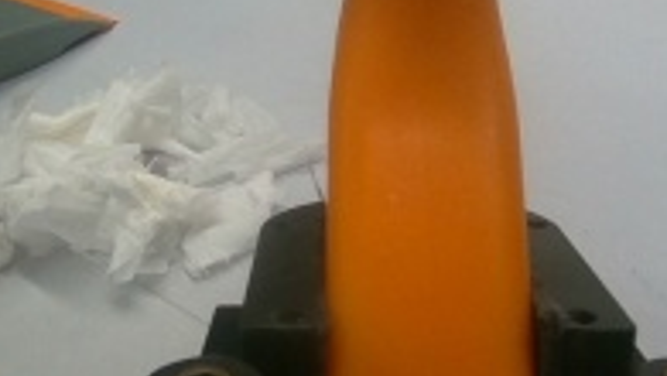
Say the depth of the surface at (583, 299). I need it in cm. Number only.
8.0
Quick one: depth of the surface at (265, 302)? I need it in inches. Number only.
3.2
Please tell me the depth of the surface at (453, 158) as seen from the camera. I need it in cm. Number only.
8.5
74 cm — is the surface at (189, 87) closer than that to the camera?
yes
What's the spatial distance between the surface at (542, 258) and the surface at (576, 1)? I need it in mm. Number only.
307
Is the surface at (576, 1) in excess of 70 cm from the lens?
no
